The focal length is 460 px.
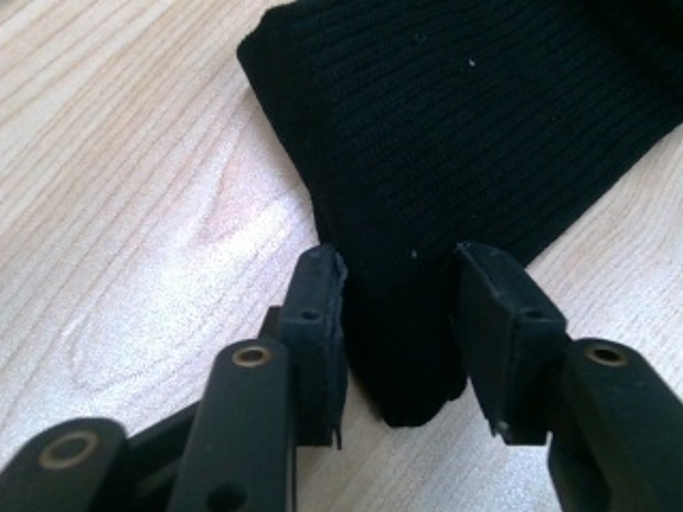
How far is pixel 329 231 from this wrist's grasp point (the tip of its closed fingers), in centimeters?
2.6

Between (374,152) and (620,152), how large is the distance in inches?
3.05

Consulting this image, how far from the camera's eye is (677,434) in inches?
2.03

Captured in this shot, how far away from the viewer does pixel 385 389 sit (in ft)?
0.327

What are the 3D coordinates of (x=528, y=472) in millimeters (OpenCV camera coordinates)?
(45, 52, 109)

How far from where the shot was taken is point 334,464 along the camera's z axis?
10.5cm

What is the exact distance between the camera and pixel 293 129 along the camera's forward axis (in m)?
0.098

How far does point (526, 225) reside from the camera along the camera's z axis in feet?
0.328

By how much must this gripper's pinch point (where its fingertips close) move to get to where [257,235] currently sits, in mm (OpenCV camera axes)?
(-33, -13, 1)

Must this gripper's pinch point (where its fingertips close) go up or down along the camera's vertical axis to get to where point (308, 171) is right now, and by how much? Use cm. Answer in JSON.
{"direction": "up", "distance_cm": 2.6}

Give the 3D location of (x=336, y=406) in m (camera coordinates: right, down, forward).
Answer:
(-0.001, 0.025, 0.078)

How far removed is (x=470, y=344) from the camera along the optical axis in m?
0.085

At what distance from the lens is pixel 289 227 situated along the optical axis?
0.115m

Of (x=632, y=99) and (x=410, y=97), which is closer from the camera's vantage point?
(x=410, y=97)

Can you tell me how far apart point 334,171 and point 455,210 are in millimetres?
27

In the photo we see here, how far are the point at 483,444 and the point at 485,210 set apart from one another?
0.184 ft

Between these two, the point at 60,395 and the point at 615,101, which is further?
the point at 615,101

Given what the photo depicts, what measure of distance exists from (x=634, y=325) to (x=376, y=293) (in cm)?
7.7

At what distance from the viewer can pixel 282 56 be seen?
0.094 m

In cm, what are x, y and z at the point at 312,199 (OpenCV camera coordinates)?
(-0.7, -1.4, 11.1)

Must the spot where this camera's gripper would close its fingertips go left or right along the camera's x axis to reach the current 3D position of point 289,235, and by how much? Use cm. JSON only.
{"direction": "left", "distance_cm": 2.6}

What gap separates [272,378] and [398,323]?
0.034 m

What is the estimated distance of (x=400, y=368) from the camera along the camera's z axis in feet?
0.298

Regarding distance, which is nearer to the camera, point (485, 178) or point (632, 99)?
point (485, 178)
